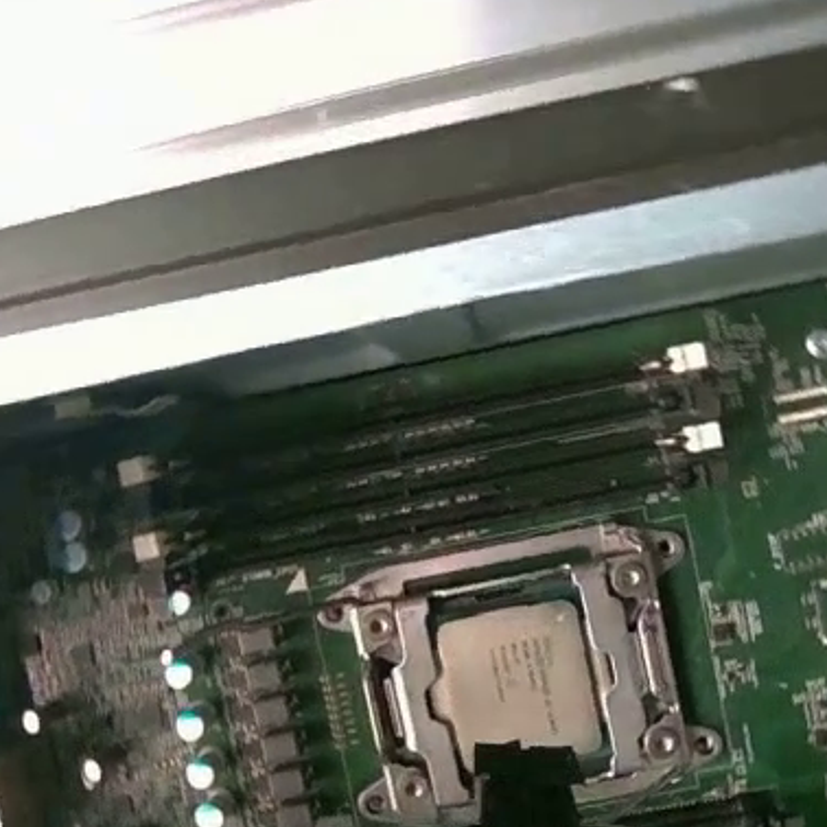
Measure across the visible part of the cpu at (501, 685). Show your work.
Actual size ≈ 4.5 cm
Edge pixels: (429, 696), (590, 673)
Apparent size = √((590 - 429)² + (696 - 673)²) = 163 px
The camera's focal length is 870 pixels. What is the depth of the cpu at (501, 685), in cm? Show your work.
Depth = focal length · actual size / apparent size = 870 · 4.5 / 163 = 24.0 cm
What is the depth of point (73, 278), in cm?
9.4
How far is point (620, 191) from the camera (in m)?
0.09
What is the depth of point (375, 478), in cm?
24.5
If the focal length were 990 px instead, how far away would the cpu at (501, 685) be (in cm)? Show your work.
Depth = focal length · actual size / apparent size = 990 · 4.5 / 163 = 27.3 cm
